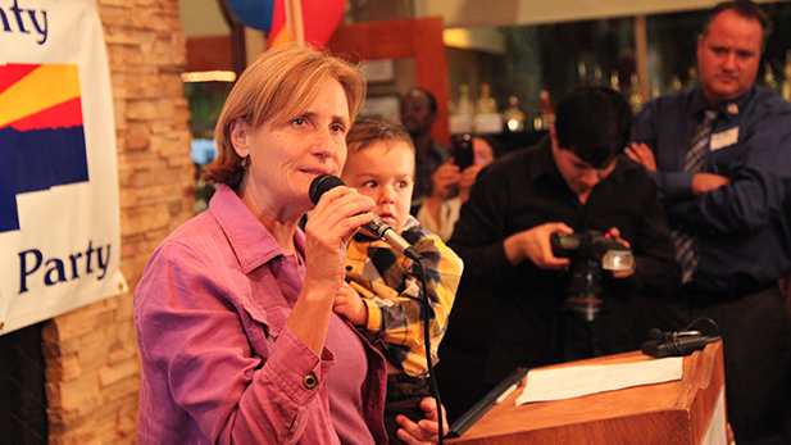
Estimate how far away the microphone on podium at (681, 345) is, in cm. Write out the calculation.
Opposite edges: (646, 340), (717, 341)
Physical span ≈ 18.8 cm
Span in pixels = √((717 - 646)² + (341 - 340)²) = 71 px
Focal length ≈ 780 px
Depth = focal length × physical span / span in pixels = 780 × 18.8 / 71 = 206.5 cm
